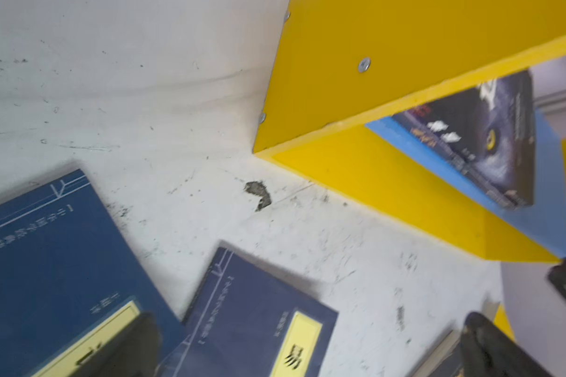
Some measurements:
If a second camera were placed far out along the first camera's view direction, facing back at it, which object would it see as more distant, the yellow label at (298,346) or the navy book at (4,299)?
[a] the navy book [b] the yellow label
a
Moving a pointer rightward across the image, is the yellow label at (298,346) reached after the navy book at (4,299)?
[a] no [b] yes
b
Would a leftward sideways sweep of the gripper, in the camera's view, be the direction that could clip the navy book at (4,299)?
[a] no [b] yes
b
If the two vertical halves of the frame changed places, would the part of the blue board at (542,221) be found to the right of the centre line?
[a] no [b] yes
a
Which of the navy book at (4,299) or the yellow label at (298,346) could the wrist camera touch with a longer straight move?
[a] the navy book [b] the yellow label
b
After a top-bottom mirror of this image, would the part of the blue board at (542,221) sit in the right or left half?
[a] left [b] right
b
